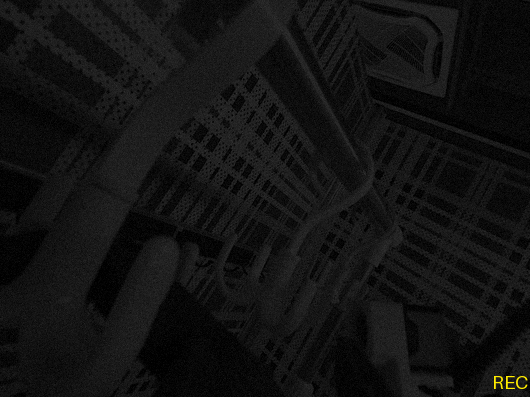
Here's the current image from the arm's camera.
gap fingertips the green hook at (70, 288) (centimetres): 5.9
